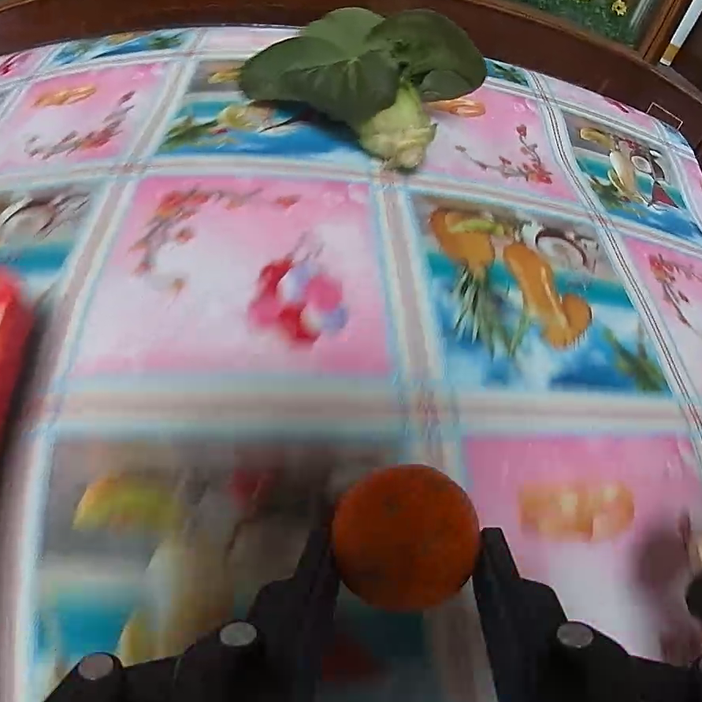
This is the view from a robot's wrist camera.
Looking at the picture, what's the actual width of the orange tangerine at 405,535?
Answer: about 34 mm
Tell me the distance from the viewpoint to the fruit-print tablecloth at 254,269.
Answer: about 186 mm
Find the real distance, not the image one, between the fruit-print tablecloth at 254,269 and the leafy green vegetable at 368,76.
Answer: about 128 mm
Of the two, the orange tangerine at 405,535 and the leafy green vegetable at 368,76, which is closest to the camera?
Answer: the orange tangerine
